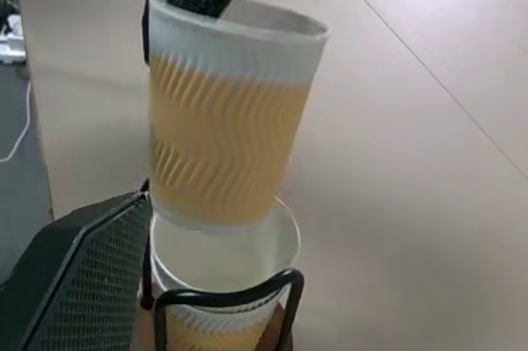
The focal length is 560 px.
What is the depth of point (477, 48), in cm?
65.4
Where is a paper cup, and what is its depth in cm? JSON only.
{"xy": [232, 75], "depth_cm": 19.8}
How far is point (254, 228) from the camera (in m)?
0.249
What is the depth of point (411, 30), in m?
0.659
